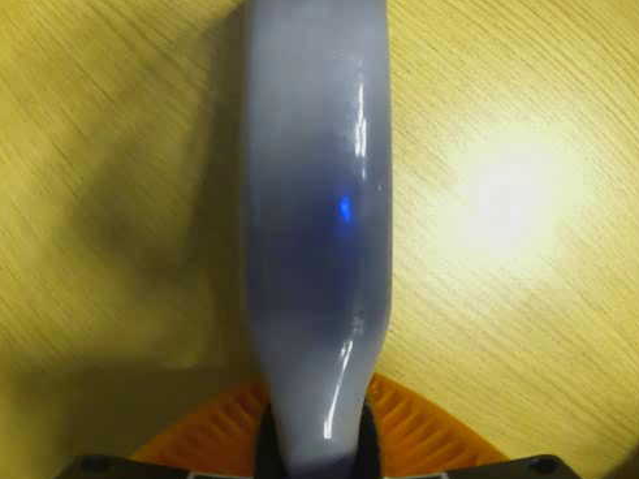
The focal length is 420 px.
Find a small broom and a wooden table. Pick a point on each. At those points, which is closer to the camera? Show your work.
Small broom: pixel (319, 149), depth ≈ 9.3 cm
Wooden table: pixel (11, 136), depth ≈ 14.8 cm
Depths: 9.3 < 14.8
Answer: small broom
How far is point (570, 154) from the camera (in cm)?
15.4
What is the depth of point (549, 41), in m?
0.155
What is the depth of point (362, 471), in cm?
8.0
